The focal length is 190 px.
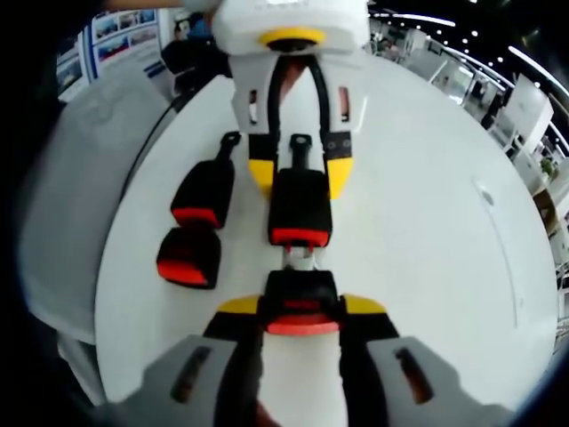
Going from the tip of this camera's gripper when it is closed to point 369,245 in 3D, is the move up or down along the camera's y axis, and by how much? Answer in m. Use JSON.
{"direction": "up", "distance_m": 0.034}

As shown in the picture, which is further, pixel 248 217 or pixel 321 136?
pixel 248 217

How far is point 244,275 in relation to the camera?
14.5cm

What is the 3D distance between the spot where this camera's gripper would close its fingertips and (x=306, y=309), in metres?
0.012

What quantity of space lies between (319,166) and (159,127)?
309 millimetres

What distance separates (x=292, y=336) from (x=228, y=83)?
0.546m

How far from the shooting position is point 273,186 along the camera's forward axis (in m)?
0.165

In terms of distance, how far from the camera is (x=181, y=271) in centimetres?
12.1

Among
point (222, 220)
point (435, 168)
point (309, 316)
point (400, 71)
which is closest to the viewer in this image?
point (309, 316)

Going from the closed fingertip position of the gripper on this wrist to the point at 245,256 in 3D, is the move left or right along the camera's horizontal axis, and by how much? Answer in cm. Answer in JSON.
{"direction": "left", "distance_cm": 4.3}

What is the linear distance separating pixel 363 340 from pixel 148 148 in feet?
1.229

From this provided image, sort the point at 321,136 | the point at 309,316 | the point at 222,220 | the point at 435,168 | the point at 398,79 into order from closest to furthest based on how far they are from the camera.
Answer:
the point at 309,316 < the point at 321,136 < the point at 222,220 < the point at 435,168 < the point at 398,79

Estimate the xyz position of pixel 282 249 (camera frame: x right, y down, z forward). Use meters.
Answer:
(-0.009, 0.029, 0.158)

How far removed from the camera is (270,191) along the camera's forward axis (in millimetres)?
170

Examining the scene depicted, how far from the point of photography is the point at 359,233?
0.170 m

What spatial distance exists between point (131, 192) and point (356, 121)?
0.913 feet

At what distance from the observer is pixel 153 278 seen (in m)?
0.134

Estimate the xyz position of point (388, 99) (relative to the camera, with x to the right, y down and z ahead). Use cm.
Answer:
(25.5, -30.6, 37.9)

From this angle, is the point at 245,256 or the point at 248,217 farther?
the point at 248,217

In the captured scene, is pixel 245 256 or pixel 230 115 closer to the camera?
pixel 245 256

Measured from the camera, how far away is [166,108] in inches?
10.75

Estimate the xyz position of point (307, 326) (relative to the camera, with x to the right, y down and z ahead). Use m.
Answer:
(0.010, 0.075, 0.111)

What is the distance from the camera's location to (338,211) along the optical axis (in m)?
0.182

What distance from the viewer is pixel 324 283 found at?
0.407 feet

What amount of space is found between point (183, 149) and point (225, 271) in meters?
0.195

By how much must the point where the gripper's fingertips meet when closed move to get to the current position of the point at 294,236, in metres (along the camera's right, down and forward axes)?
(-0.002, -0.045, 0.019)
